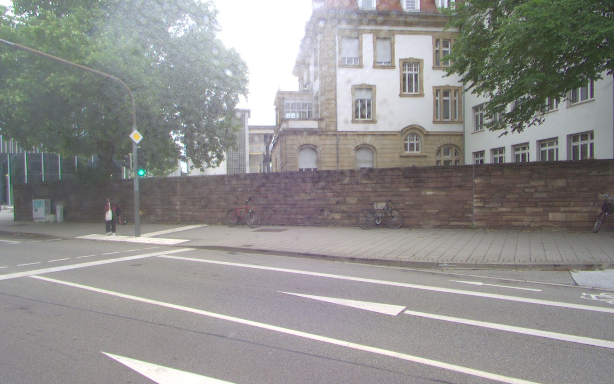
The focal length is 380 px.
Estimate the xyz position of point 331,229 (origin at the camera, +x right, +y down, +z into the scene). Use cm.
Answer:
(95, 140, 1462)

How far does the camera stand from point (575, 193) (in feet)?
42.3

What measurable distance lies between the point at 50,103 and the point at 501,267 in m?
17.8

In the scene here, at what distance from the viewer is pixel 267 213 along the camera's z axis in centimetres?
1671

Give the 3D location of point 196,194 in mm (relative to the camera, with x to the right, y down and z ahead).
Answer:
(-5330, 127, 18100)

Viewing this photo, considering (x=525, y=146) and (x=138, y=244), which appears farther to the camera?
(x=525, y=146)

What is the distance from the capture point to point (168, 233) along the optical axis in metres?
15.0

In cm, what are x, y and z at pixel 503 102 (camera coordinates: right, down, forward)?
(669, -294, 1334)

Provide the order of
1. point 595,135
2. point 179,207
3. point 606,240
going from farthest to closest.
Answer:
point 595,135 > point 179,207 > point 606,240

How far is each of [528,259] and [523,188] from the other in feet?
17.6

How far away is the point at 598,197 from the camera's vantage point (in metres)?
12.7

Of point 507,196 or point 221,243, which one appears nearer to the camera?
point 221,243

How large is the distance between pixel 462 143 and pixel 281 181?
21554 millimetres

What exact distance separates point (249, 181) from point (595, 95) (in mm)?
18232

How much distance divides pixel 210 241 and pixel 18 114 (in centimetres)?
1313

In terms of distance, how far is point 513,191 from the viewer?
13.4m

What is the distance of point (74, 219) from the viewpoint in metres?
21.4

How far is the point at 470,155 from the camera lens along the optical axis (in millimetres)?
31496

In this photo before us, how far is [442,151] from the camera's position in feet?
106

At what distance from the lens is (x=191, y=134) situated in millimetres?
25527

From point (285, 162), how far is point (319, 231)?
1690 cm

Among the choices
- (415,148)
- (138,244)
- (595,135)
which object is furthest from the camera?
(415,148)

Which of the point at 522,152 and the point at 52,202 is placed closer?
the point at 52,202
